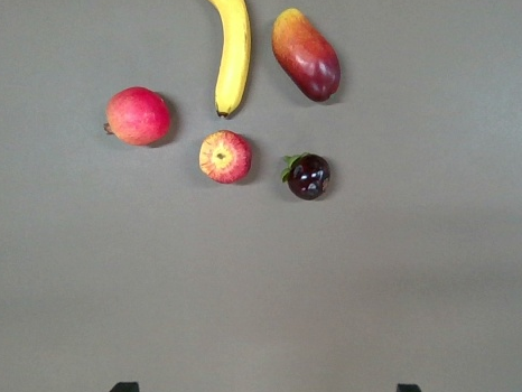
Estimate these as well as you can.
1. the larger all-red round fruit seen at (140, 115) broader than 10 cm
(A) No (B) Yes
A
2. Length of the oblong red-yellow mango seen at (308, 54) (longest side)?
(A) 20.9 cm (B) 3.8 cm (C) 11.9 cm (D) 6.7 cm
C
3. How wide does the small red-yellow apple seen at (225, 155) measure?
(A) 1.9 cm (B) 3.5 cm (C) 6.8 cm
C
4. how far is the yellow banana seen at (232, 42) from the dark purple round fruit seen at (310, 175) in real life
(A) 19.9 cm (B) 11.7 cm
A
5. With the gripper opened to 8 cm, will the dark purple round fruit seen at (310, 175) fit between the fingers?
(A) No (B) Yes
B
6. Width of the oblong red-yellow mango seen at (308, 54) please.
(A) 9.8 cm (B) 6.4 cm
B
